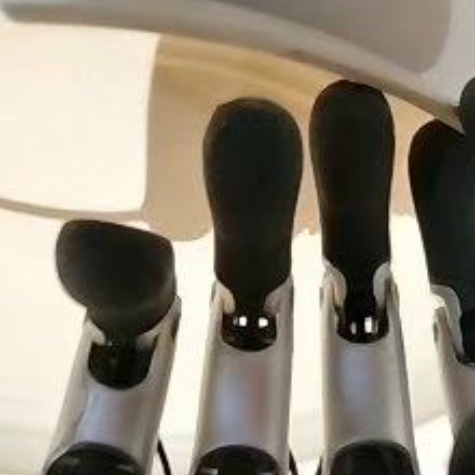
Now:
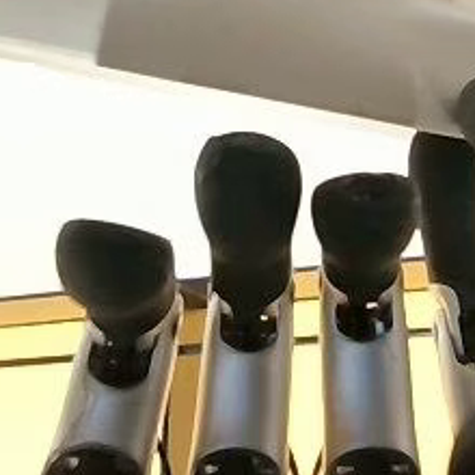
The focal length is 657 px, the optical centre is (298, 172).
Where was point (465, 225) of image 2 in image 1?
on the gripper
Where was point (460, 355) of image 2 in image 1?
on the gripper
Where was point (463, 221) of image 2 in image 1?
on the gripper
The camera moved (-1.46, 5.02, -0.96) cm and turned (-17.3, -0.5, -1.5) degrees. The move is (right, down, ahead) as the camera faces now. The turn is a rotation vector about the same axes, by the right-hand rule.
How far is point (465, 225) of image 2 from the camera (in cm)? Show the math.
Same point in image 1: it moves with the camera, so can't triangulate
Depth ≈ 12.4 cm
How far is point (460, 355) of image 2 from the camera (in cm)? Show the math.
Same point in image 1: it moves with the camera, so can't triangulate
Depth ≈ 11.8 cm
